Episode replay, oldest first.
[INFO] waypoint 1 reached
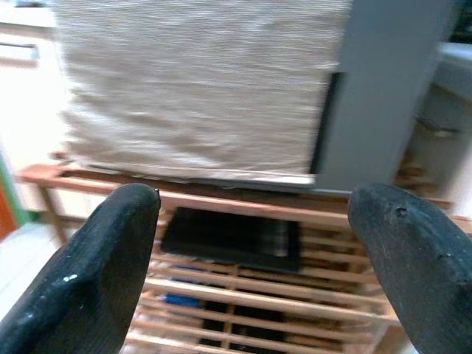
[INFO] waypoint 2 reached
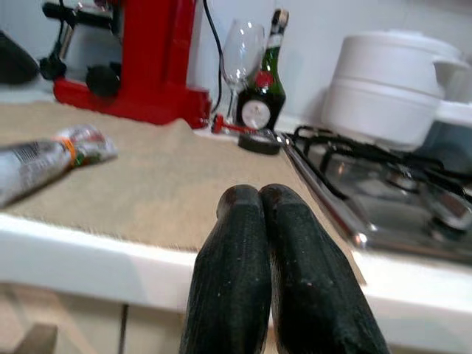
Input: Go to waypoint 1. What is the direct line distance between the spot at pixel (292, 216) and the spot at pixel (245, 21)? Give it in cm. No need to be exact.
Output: around 24 cm
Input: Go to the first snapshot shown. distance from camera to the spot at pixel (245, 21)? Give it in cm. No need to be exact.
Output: around 29 cm
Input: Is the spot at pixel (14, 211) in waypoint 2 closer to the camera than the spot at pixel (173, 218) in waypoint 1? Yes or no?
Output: yes
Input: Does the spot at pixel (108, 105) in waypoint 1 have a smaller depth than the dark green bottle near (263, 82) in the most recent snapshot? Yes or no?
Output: yes
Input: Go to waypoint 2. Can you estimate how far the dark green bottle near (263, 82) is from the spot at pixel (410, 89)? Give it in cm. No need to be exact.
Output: around 26 cm
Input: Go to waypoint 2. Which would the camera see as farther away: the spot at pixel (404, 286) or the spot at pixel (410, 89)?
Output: the spot at pixel (410, 89)
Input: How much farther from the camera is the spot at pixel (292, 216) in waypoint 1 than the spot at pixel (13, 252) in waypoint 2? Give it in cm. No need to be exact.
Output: 23 cm
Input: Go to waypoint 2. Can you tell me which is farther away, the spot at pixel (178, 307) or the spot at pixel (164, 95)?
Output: the spot at pixel (164, 95)
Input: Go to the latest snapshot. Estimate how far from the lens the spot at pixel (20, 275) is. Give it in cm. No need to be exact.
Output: around 17 cm
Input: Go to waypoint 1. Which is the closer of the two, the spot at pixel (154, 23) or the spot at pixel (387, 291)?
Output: the spot at pixel (387, 291)
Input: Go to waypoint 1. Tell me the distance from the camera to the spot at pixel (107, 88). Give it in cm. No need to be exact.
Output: around 35 cm
